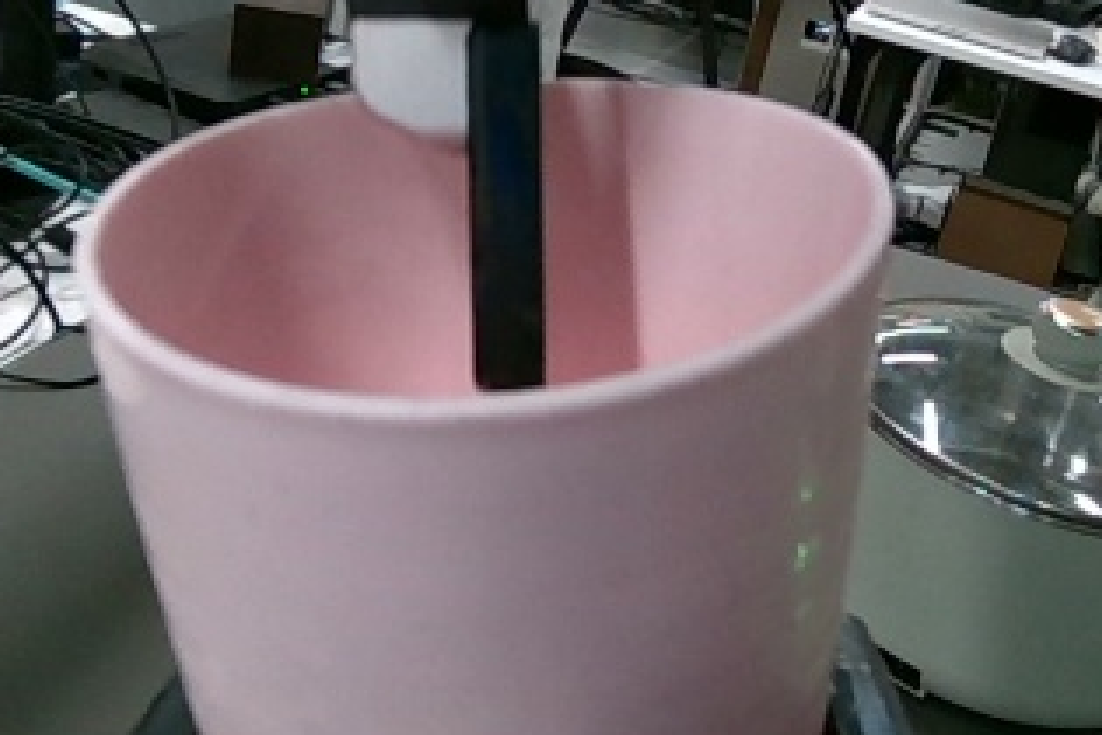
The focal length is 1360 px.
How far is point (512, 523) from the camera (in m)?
0.09
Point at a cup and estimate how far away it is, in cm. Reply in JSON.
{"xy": [502, 642], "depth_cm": 9.7}
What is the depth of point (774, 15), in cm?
294.9
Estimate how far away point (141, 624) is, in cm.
64.0
